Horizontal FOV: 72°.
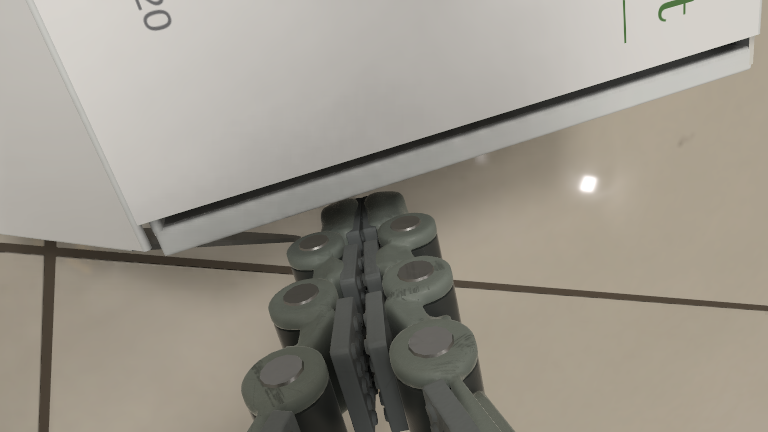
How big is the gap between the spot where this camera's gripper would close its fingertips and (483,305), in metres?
0.118

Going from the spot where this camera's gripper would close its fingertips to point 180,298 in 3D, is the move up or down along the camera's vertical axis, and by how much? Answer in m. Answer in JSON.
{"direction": "down", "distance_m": 0.021}

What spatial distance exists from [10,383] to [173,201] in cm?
15.1

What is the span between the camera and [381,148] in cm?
11.6

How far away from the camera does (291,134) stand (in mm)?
109

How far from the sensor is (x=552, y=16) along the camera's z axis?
0.116m

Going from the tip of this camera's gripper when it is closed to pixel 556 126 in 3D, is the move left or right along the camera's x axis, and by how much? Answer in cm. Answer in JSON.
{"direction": "right", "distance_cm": 4.5}

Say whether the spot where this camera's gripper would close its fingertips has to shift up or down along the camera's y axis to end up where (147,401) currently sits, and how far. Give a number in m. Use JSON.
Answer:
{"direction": "down", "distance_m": 0.066}

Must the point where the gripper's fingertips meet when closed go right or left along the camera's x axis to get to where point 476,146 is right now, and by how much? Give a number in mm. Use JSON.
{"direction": "right", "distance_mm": 25}

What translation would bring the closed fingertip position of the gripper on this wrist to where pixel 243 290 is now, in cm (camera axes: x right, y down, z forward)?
(-5.3, 1.9, 6.5)

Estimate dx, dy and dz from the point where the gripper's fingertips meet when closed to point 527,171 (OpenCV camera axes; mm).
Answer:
(66, -30, 83)

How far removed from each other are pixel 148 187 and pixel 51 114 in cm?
2.3

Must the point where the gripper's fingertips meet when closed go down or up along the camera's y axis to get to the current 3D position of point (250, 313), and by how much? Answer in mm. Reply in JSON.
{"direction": "down", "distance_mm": 29}

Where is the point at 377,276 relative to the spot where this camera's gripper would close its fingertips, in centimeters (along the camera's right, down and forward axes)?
(0.3, 0.2, -3.3)

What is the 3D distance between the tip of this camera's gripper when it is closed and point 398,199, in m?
0.018

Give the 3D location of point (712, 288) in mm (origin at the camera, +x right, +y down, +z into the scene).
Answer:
(179, 39, 290)

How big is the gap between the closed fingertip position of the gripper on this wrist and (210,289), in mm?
91

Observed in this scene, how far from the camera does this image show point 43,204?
123 millimetres

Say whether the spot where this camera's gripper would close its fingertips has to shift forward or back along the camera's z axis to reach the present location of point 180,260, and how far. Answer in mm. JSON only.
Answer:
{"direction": "forward", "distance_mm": 55}

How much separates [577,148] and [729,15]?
10.8 centimetres
